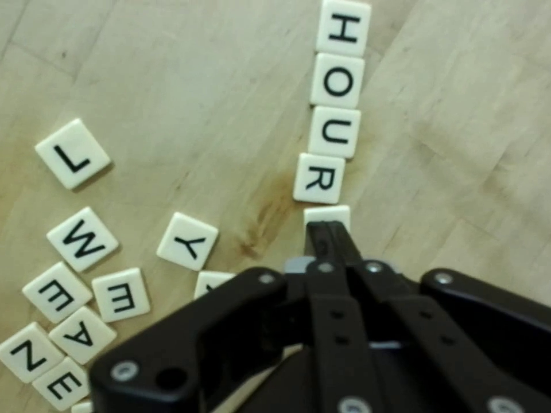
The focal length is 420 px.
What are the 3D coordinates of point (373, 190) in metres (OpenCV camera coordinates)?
(0.041, -0.007, 0.178)

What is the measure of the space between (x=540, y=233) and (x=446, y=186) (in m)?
0.055

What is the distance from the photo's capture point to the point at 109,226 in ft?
0.514

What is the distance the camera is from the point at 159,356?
88 mm

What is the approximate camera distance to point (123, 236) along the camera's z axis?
0.520 ft

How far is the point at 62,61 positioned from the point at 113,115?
24 mm

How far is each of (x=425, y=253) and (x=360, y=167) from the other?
51 millimetres

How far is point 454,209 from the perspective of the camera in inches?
7.44

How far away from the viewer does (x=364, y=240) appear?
183 mm

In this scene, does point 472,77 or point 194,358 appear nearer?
point 194,358

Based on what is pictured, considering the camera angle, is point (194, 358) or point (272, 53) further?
point (272, 53)

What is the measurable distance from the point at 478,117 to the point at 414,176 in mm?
36

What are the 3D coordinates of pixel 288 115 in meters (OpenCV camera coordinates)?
(0.005, -0.035, 0.163)

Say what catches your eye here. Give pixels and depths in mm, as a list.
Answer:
- pale wooden worktop (198, 74): 151 mm

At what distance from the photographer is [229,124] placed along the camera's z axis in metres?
0.158

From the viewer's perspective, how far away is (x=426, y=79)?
6.77 inches

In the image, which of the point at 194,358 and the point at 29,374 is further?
the point at 29,374

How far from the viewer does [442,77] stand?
6.82 inches
